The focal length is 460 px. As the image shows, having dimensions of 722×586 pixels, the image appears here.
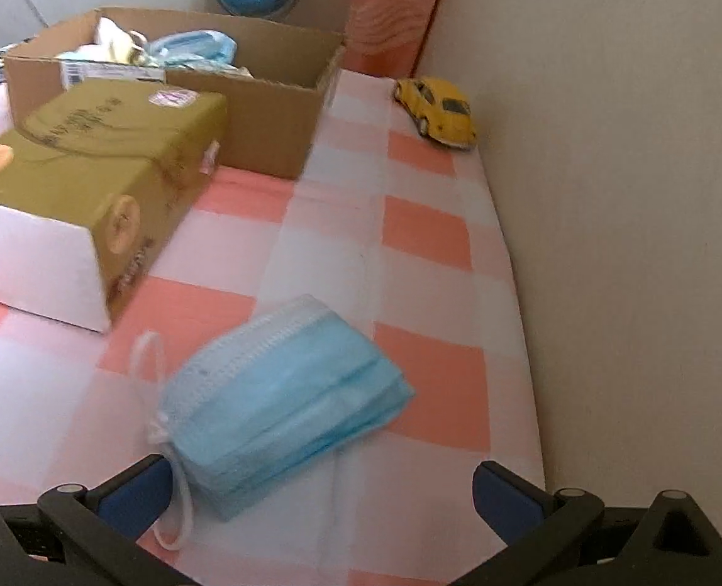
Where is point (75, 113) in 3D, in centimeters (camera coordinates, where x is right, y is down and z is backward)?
(-13.6, -9.4, -18.8)

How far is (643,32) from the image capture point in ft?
0.593

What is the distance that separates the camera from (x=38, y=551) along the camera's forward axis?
0.063 metres

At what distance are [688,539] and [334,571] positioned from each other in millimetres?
110

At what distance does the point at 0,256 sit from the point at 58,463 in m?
0.088

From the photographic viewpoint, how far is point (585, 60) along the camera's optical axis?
9.38 inches

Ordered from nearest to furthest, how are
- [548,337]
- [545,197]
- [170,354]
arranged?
1. [170,354]
2. [548,337]
3. [545,197]

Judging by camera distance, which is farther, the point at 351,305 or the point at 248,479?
the point at 351,305

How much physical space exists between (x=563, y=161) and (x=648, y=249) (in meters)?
0.101

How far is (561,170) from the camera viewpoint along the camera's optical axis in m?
0.252

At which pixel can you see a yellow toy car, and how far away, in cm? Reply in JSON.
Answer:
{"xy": [438, 112], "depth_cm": 37.6}

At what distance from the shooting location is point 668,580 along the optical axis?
0.157 ft

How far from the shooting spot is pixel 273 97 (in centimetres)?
24.6

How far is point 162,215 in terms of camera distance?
0.658 ft

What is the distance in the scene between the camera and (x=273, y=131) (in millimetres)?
262

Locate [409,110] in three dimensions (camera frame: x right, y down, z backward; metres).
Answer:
(0.047, -0.172, -0.417)

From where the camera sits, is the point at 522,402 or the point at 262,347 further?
the point at 522,402

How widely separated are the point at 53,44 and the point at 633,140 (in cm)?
39.0
